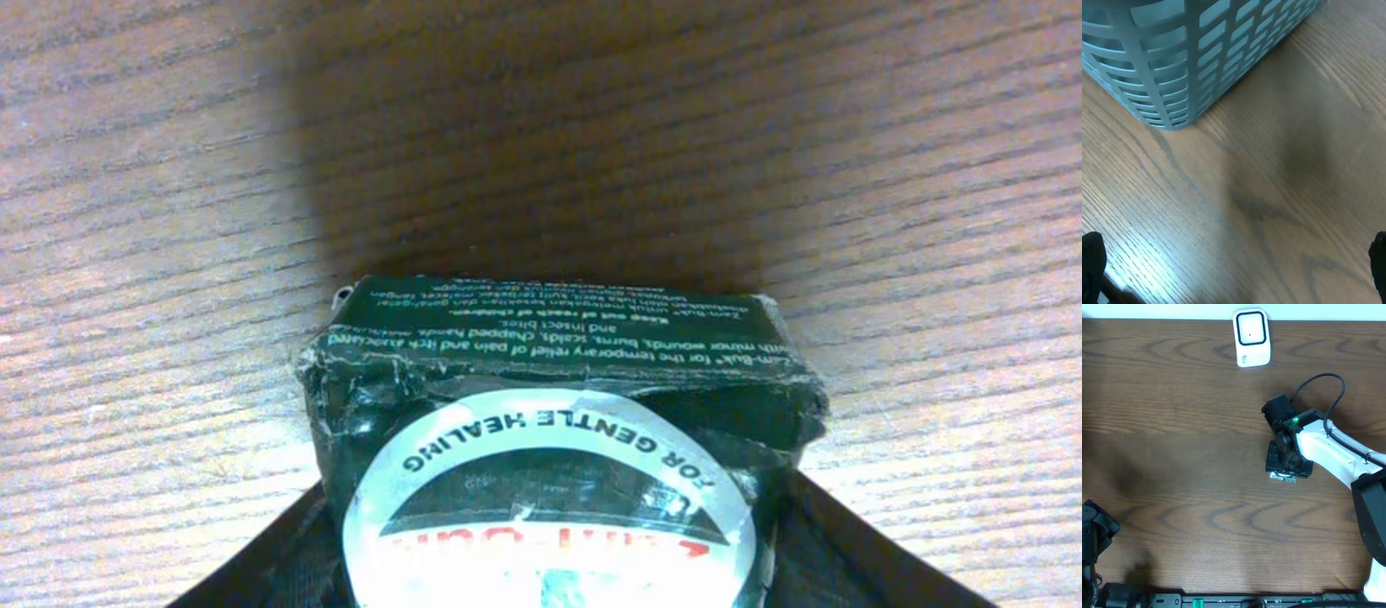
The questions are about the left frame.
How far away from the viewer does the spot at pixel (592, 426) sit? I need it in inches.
2.5
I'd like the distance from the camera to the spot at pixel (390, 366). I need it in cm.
6.2
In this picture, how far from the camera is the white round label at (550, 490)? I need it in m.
0.066
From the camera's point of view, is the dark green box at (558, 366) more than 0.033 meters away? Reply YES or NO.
YES
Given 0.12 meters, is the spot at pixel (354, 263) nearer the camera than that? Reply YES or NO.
YES
